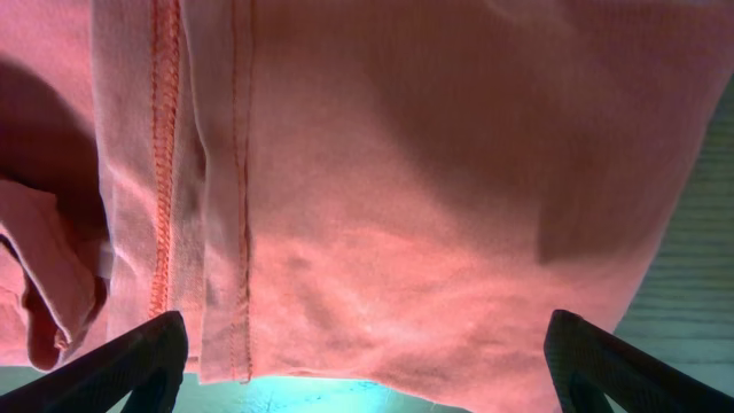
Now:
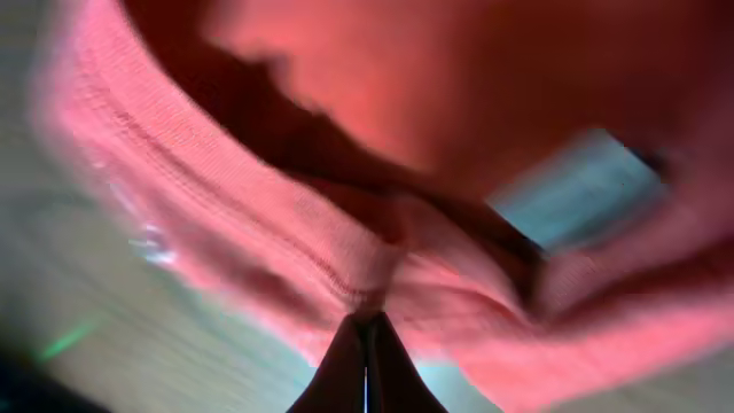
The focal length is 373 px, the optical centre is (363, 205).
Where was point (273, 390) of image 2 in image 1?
out of view
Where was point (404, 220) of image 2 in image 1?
out of view
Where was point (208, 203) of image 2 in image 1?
out of view
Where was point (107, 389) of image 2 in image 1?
out of view
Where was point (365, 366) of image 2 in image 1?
on the gripper
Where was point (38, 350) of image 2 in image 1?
out of view
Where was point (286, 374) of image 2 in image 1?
out of view
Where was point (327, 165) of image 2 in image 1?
out of view
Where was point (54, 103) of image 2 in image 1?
out of view
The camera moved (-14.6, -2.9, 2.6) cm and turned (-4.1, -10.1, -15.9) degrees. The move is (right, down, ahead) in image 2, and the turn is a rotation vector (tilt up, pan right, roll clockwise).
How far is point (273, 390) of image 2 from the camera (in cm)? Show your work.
Same point in image 1: out of view, so can't triangulate
Estimated depth: about 22.1 cm
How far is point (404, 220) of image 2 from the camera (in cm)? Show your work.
Same point in image 1: out of view, so can't triangulate
Estimated depth: about 14.6 cm
